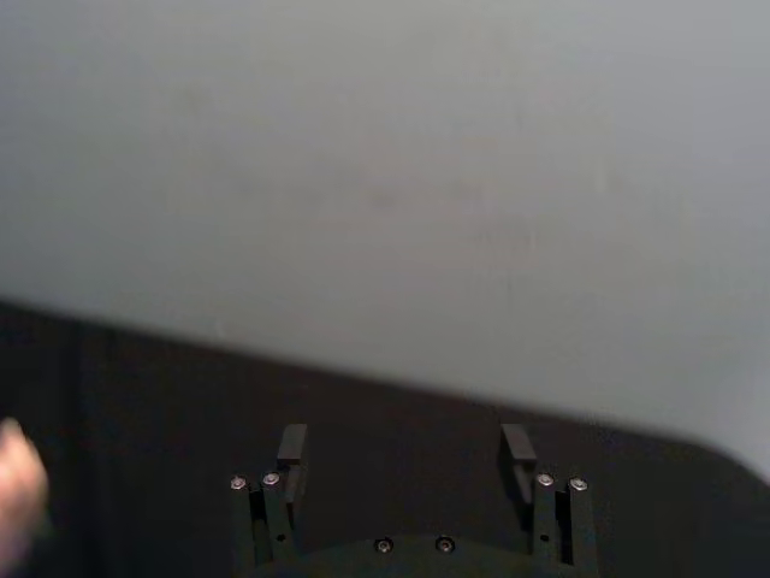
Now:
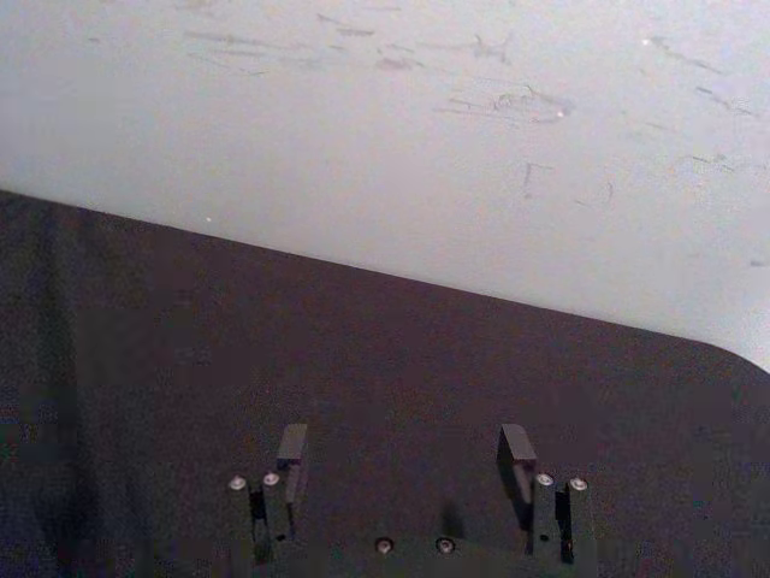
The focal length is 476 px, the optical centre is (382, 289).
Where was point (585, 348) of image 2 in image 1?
[571, 446]
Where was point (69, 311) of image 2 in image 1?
[89, 425]
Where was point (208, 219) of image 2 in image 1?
[218, 324]
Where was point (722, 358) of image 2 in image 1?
[704, 451]
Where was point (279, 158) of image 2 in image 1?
[283, 271]
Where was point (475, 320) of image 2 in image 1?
[467, 420]
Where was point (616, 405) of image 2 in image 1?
[602, 505]
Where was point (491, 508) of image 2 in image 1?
out of view
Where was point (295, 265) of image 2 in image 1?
[298, 368]
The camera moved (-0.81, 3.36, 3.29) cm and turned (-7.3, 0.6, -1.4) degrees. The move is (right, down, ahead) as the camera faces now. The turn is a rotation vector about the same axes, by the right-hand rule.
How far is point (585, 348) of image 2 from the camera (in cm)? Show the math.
In image 1: (571, 446)
Lens distortion: small
Corrected for the turn = (571, 446) rotated by (7.3, -0.6, 1.4) degrees = (556, 385)
Parallax in y = 385 - 348 = 37 px
Pixels from centre = 385 - 289 = 96 px
Depth = (focal length × move down - pixels from centre × move ahead) / parallax = (476 × 3.36 - 96 × 3.29) / 37 = (1599.36 - 315.84) / 37 = 1283.52 / 37 = 34.7 cm
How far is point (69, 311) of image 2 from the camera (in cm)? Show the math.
In image 1: (89, 425)
Lens distortion: small
Corrected for the turn = (89, 425) rotated by (7.3, -0.6, 1.4) degrees = (88, 355)
Parallax in y = 355 - 311 = 44 px
Pixels from centre = 355 - 289 = 66 px
Depth = (focal length × move down - pixels from centre × move ahead) / parallax = (476 × 3.36 - 66 × 3.29) / 44 = (1599.36 - 217.14) / 44 = 1382.22 / 44 = 31.4 cm
